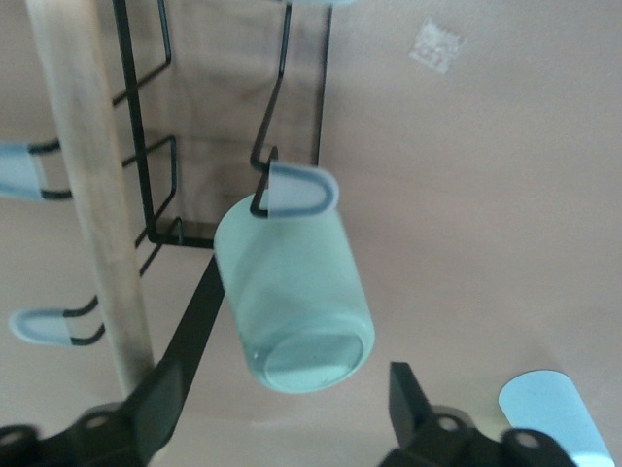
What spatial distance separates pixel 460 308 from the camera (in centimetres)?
34.3

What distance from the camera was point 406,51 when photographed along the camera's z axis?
0.243 m

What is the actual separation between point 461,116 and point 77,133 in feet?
0.788

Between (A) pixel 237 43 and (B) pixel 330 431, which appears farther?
(B) pixel 330 431

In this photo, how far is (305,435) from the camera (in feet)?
1.446

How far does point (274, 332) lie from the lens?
0.167m

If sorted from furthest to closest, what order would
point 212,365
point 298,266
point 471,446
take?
point 212,365
point 298,266
point 471,446

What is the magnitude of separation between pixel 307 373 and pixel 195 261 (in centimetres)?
18.1

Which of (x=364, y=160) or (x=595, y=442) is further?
(x=595, y=442)

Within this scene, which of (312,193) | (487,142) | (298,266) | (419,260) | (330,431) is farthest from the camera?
(330,431)

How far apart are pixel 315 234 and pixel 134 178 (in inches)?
6.80

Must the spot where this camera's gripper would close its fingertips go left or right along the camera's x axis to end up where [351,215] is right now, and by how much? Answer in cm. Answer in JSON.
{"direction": "right", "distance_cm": 4.1}

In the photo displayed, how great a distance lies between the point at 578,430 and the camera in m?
0.328

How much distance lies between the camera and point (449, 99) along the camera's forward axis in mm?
256

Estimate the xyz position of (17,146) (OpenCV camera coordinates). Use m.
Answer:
(-0.099, -0.030, 0.124)

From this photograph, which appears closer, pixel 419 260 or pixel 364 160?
pixel 364 160

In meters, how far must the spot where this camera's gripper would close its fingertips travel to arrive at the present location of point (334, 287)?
0.043

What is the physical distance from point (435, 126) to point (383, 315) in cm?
17.4

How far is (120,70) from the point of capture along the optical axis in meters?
0.250

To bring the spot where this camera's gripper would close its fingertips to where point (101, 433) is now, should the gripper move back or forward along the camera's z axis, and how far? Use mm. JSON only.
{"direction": "back", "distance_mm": 62}

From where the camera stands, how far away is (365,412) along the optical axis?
0.417 metres

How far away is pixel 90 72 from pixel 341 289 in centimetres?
12.7

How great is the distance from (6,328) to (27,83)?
0.817ft

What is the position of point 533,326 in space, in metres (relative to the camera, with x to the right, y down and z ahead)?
(0.207, 0.086, 0.351)

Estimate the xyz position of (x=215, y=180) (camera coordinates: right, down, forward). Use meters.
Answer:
(-0.075, -0.042, 0.289)

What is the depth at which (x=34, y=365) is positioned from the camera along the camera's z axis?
0.392 meters

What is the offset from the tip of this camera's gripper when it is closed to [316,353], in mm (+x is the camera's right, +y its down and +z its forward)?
(12, -5, 10)
